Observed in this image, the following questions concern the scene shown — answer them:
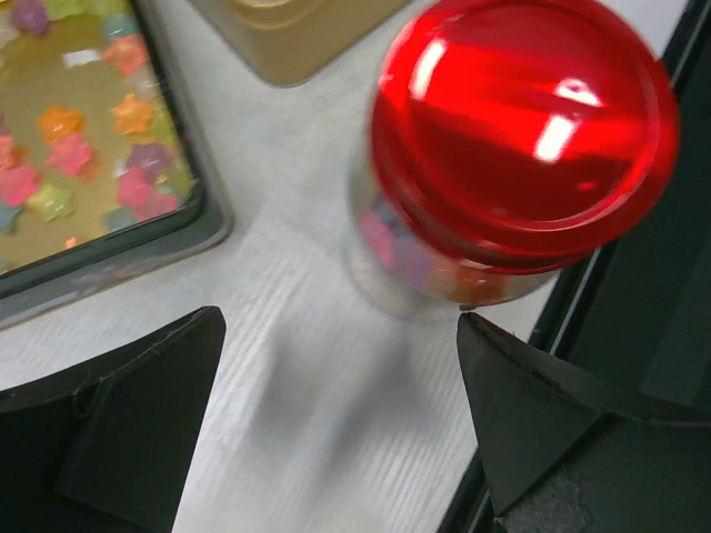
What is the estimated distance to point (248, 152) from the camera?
226 millimetres

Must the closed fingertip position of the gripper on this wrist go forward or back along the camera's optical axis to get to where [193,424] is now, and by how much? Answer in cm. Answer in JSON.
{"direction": "back", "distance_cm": 2.4}

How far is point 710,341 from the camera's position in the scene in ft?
0.705

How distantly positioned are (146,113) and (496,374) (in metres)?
0.205

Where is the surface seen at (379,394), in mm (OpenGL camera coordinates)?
(12, -59, -208)

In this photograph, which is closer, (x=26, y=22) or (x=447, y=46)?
(x=447, y=46)

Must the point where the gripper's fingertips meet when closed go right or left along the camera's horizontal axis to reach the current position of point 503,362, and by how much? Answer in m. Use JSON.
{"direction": "right", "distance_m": 0.041}

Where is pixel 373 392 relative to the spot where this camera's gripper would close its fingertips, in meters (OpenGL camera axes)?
(0.015, -0.041, -0.059)

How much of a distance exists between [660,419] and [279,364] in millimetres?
169

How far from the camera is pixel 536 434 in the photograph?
0.085m

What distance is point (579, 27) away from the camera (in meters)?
0.084

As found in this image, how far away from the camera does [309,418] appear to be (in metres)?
0.206

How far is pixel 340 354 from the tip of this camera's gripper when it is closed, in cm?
6.5

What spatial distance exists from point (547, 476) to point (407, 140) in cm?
6.8

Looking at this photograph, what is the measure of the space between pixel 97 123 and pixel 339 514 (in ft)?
0.741

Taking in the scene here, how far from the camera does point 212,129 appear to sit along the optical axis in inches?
8.98

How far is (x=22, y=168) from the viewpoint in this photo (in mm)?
215

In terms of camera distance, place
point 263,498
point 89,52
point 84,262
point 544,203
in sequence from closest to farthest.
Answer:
point 544,203, point 84,262, point 263,498, point 89,52

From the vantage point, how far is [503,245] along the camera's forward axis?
3.22 inches

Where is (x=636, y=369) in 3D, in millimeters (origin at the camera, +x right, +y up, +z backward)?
(139, -48, -212)

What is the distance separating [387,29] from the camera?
23.9cm

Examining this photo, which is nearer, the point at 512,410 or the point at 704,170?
the point at 512,410

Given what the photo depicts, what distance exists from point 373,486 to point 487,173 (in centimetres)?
16.9

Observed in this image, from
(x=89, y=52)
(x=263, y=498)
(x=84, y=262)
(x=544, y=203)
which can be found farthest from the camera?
(x=89, y=52)

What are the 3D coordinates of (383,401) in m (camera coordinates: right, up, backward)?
(0.015, -0.062, -0.207)

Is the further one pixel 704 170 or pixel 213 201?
pixel 704 170

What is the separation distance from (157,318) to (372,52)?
179mm
